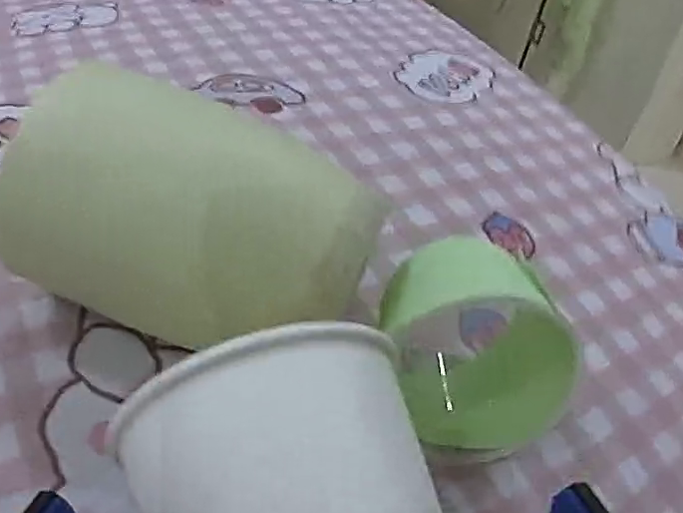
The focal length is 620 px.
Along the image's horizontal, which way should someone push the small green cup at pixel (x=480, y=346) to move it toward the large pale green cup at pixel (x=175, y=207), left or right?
left
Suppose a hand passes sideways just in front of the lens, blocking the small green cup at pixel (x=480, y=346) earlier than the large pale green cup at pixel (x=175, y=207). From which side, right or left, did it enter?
right
